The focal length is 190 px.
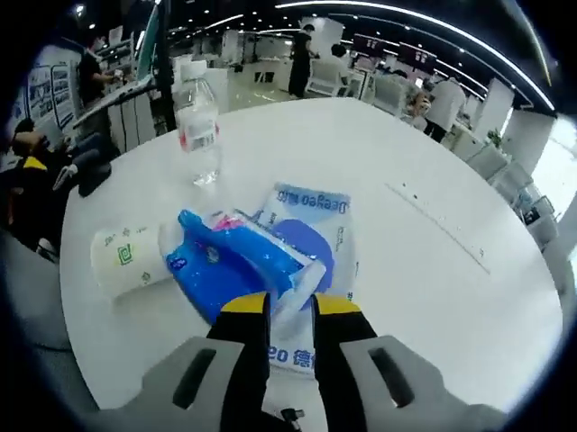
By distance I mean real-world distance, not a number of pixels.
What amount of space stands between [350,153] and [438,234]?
285mm

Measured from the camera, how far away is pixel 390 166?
454 mm

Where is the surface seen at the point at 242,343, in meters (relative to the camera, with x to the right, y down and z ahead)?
(-0.019, 0.052, 0.060)

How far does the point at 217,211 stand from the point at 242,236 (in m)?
0.086

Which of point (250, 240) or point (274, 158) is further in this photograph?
point (274, 158)

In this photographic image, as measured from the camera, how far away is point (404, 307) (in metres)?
0.203

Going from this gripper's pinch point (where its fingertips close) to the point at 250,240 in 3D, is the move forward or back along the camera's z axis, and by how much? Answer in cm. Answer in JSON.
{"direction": "forward", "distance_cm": 2.3}

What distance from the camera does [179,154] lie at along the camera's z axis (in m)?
0.262

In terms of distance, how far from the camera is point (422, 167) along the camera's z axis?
1.802ft

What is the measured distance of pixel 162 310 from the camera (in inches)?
5.11

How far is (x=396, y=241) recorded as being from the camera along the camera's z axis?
279mm

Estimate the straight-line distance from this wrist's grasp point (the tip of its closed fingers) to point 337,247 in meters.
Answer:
0.105

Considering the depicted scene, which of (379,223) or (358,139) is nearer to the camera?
(379,223)

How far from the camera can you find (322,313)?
0.284 ft

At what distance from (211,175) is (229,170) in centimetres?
2.9

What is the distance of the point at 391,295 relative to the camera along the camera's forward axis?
21.1 cm

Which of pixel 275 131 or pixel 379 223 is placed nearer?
pixel 379 223

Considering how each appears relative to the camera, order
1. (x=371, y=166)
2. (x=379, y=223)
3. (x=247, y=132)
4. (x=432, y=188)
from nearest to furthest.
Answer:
(x=379, y=223) → (x=247, y=132) → (x=371, y=166) → (x=432, y=188)

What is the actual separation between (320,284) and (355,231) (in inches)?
4.47

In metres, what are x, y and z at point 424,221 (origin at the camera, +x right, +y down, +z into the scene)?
(0.291, 0.022, 0.345)

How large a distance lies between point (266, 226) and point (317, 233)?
0.063m

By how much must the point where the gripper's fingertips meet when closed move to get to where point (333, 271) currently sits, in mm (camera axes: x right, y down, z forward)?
(34, 10, 71)

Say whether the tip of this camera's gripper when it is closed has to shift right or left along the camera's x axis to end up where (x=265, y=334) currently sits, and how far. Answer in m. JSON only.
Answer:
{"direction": "left", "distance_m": 0.023}

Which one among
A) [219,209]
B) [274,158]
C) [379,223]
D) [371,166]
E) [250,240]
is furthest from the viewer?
[371,166]

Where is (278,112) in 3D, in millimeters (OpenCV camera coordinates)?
(-36, -261, 455)

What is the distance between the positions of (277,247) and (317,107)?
1.931 feet

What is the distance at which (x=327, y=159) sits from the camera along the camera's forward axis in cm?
36.8
